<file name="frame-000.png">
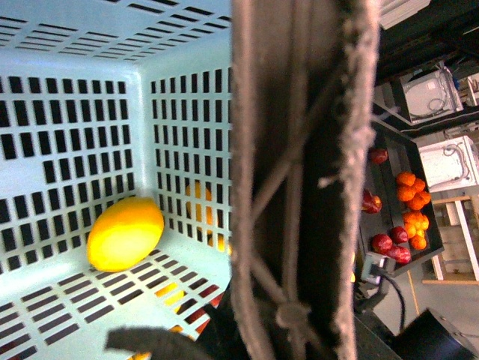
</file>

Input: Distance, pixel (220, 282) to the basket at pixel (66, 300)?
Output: 14.1 cm.
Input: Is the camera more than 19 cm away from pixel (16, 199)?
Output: Yes.
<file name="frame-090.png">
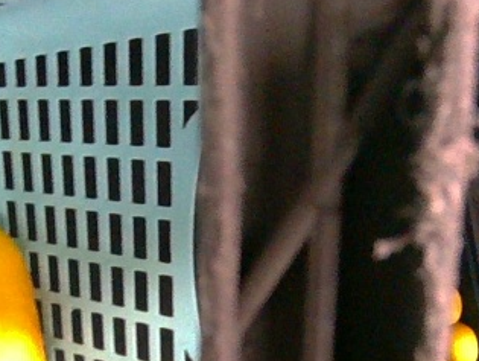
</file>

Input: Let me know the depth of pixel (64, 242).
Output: 30.1 cm.
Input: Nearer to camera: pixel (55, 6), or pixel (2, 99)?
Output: Pixel (55, 6).
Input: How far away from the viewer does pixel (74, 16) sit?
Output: 27.5 cm.
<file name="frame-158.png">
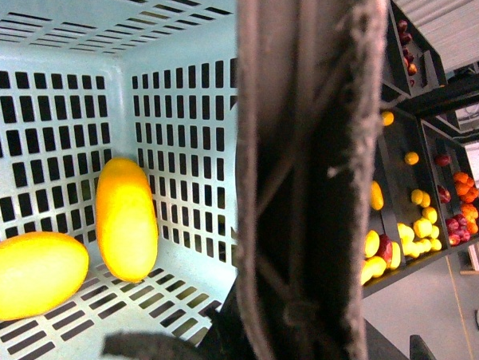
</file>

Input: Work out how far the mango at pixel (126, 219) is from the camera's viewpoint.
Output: 27.6 cm.
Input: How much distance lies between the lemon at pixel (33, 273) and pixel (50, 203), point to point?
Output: 7.2 cm.
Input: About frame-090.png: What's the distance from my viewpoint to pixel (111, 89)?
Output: 27.1 cm.
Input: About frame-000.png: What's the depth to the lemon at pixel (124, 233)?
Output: 29.0 cm.
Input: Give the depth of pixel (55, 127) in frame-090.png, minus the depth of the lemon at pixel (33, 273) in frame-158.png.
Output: 5.6 cm.
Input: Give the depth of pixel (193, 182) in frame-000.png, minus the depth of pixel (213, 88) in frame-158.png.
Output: 5.3 cm.
